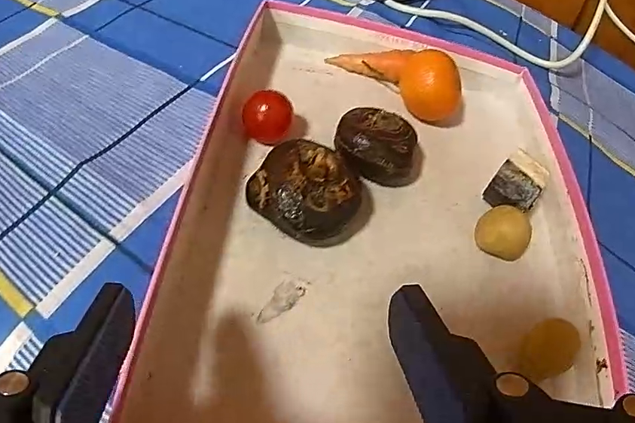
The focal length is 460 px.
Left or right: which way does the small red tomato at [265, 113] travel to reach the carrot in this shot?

Right

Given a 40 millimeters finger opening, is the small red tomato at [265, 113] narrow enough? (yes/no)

Yes

